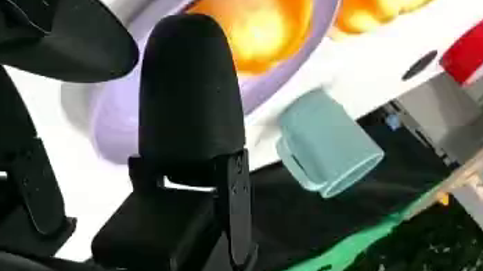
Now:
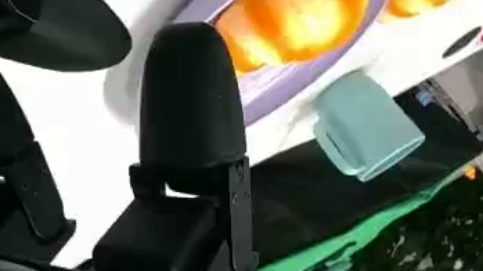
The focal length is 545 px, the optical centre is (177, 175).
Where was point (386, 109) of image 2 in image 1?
[347, 127]
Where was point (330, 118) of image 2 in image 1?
[292, 135]
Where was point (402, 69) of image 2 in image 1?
[362, 91]
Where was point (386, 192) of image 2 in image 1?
[360, 216]
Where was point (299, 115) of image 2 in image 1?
[264, 132]
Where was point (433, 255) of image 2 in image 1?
out of view
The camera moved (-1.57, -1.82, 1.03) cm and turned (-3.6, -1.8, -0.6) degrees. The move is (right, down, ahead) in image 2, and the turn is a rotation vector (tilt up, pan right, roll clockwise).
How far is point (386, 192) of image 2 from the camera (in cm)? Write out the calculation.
In image 1: (360, 216)
Lens distortion: small
With the camera's turn undone = (360, 216) rotated by (3.6, 1.8, 0.6) degrees = (378, 184)
Shift in x = 378 - 386 = -8 px, too small to triangulate
Depth ≈ 109.3 cm
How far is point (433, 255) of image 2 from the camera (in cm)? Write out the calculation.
In image 1: out of view, so can't triangulate
Depth ≈ 379.3 cm
